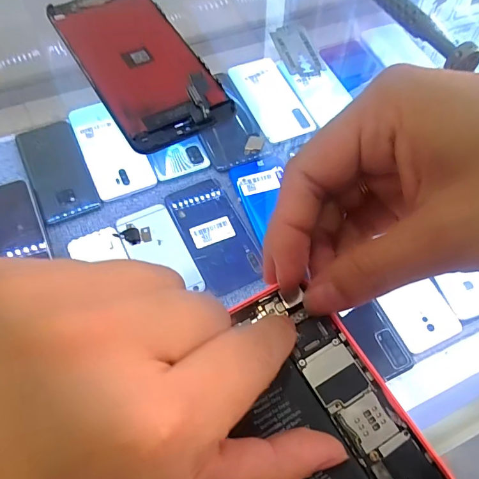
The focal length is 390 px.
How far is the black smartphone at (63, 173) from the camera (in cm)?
50.5
